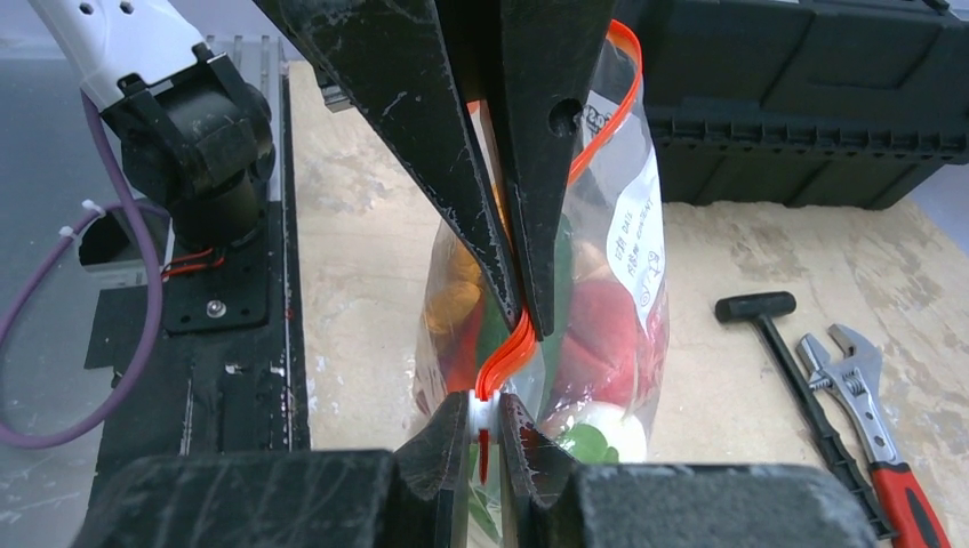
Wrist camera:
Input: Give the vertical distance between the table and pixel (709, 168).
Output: 6.1 centimetres
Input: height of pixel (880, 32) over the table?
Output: 19.7 centimetres
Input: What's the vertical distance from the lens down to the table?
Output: 34.6 centimetres
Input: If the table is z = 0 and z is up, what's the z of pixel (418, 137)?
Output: 28.1 centimetres
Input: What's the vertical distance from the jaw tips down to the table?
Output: 20.8 centimetres
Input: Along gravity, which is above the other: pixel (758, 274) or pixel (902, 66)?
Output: pixel (902, 66)
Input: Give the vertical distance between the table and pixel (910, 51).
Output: 18.6 centimetres
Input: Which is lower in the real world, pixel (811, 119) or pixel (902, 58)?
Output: pixel (811, 119)
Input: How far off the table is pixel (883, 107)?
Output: 14.0 centimetres
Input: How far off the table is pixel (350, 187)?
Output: 0.0 centimetres
